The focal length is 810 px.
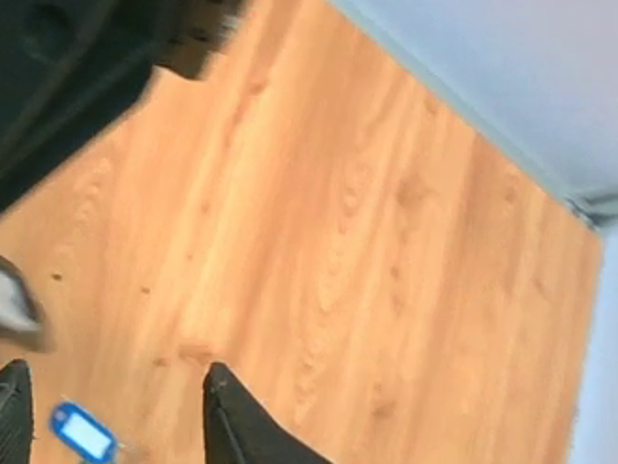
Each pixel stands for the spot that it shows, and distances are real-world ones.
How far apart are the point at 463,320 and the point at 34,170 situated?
60.5cm

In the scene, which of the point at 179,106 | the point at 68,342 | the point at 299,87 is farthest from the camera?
the point at 299,87

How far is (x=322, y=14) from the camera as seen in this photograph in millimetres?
680

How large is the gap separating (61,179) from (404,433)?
0.347 m

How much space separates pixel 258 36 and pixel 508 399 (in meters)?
0.391

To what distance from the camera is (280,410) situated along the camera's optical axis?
58.2 centimetres

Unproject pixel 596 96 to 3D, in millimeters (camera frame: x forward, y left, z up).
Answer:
(812, -256, 122)

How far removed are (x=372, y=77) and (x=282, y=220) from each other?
16.8 cm

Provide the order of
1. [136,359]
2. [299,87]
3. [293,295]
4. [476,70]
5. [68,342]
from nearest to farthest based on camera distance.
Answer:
[68,342]
[136,359]
[293,295]
[299,87]
[476,70]

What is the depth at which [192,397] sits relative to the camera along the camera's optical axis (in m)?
0.533

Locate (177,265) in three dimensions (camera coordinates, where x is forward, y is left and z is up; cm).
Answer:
(54.1, 9.0, -2.3)

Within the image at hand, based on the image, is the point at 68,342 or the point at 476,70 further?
the point at 476,70

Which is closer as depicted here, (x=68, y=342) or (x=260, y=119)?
(x=68, y=342)

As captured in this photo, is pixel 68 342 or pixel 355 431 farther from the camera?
pixel 355 431

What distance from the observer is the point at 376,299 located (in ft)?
2.187

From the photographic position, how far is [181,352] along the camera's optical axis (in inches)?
20.95

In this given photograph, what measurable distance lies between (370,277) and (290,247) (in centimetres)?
8.6

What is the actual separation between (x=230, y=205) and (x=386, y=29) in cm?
28.5

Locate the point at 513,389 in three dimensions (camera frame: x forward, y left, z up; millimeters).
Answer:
(769, -179, -143)

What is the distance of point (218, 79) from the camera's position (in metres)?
0.593

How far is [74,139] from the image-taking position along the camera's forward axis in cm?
17.1

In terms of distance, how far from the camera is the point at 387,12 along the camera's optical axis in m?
0.767

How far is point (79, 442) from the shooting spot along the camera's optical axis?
1.528 ft
